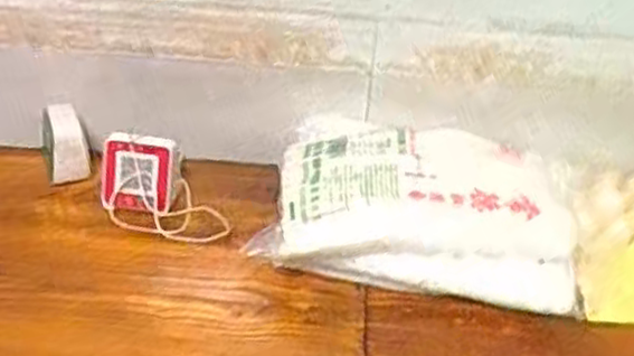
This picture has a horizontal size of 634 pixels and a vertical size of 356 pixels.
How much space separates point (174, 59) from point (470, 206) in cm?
39.2

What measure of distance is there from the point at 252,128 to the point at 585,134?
1.416ft

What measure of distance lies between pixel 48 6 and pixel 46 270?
0.29 meters

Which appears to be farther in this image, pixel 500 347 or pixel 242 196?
pixel 242 196

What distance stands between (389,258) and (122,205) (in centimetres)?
33.5

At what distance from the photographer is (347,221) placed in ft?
2.96

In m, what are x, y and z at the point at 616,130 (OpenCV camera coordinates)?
(0.381, -0.060, 1.046)

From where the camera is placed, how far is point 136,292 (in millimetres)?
914

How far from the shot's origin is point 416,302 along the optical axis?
3.035ft

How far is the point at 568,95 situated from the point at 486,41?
0.13 metres

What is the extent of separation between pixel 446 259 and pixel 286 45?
31.7 centimetres

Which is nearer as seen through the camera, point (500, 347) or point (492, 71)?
point (500, 347)

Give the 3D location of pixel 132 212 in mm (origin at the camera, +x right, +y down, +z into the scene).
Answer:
(-222, 41, 997)

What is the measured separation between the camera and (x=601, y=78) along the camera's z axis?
102.9cm

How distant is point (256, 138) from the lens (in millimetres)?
1117

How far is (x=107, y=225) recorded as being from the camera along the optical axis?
38.66 inches

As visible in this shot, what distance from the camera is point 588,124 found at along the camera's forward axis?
3.443ft

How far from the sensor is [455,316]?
36.27 inches

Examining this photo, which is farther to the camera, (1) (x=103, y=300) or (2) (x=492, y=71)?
(2) (x=492, y=71)

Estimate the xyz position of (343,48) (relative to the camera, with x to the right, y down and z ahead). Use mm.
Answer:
(32, -156, 999)

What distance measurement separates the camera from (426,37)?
1.00m
